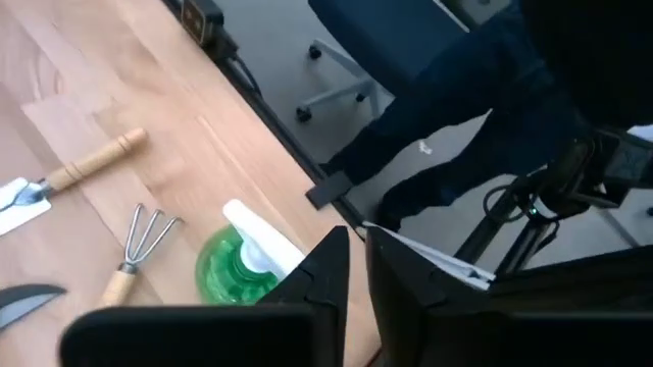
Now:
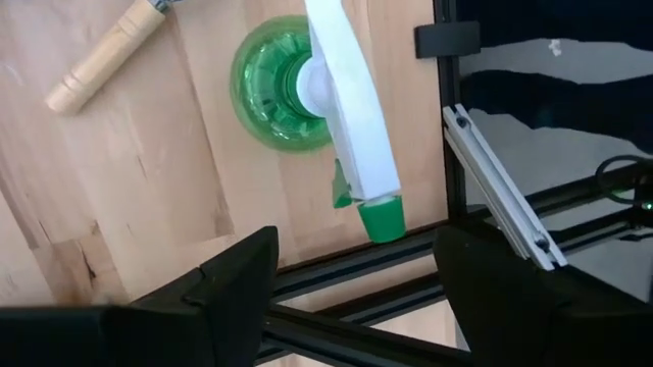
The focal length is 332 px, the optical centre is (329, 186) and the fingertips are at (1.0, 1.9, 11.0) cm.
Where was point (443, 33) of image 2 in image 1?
[324, 187]
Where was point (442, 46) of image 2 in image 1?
[329, 194]
